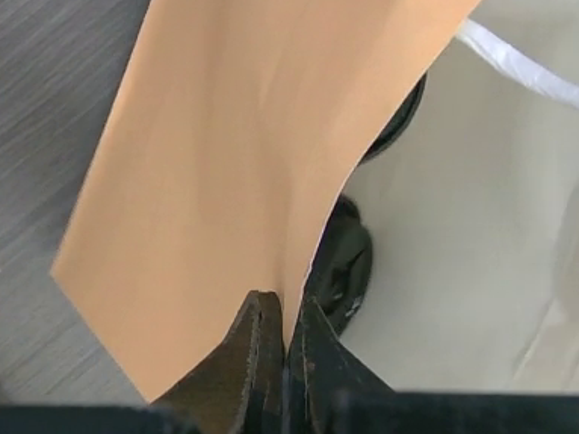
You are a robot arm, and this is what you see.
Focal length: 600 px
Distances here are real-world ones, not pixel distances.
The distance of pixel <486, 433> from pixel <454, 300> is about 400 millimetres.
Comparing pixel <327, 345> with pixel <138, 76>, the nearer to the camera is pixel <327, 345>.
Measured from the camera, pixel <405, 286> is 417 millimetres away.
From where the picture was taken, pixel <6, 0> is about 350 millimetres away.
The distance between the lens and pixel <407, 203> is 409 millimetres.
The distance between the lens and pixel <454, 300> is 416 millimetres.
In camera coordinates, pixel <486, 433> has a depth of 33 millimetres.
